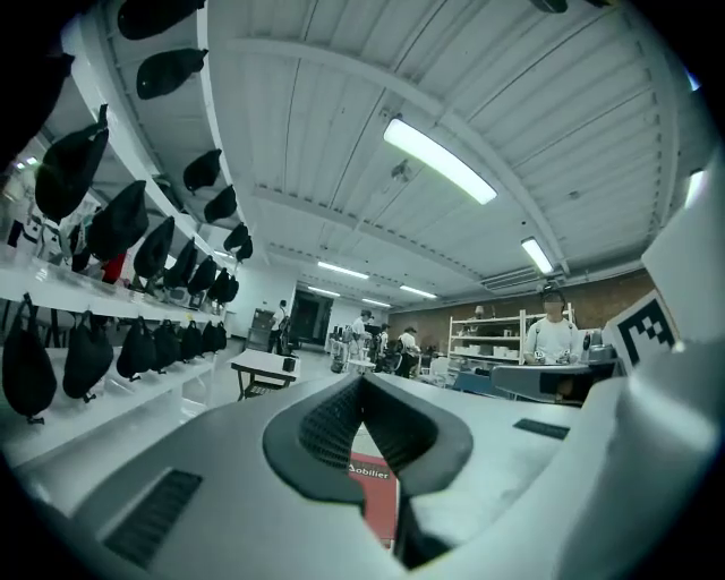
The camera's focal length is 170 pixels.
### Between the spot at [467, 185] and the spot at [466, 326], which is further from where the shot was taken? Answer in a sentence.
Checking the spot at [466, 326] against the spot at [467, 185], the farther from the camera turns out to be the spot at [466, 326].

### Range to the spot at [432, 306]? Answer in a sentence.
The scene depth at the spot at [432, 306] is 5.24 meters.

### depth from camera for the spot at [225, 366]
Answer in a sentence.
The camera's distance to the spot at [225, 366] comes out to 2.55 meters.

